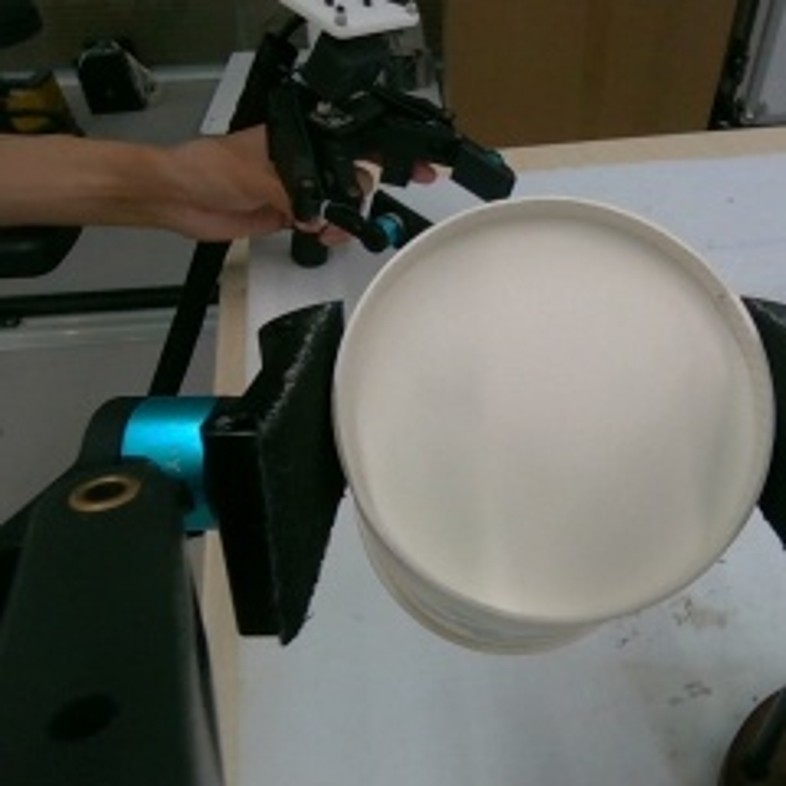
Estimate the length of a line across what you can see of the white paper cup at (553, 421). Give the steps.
Actual size ≈ 5.6 cm
Edge pixels: (464, 213), (634, 611)
Size in pixels = √((634 − 464)² + (611 − 213)²) = 433 px
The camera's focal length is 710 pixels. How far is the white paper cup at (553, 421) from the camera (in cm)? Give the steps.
Distance from the camera = focal length × actual size ÷ size in pixels = 710 × 5.6 ÷ 433 = 9.2 cm
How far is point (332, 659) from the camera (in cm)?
26.7
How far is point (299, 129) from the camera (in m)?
0.360
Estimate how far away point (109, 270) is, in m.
1.630
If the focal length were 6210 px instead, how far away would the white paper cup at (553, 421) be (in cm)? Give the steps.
Distance from the camera = focal length × actual size ÷ size in pixels = 6210 × 5.6 ÷ 433 = 80.3 cm
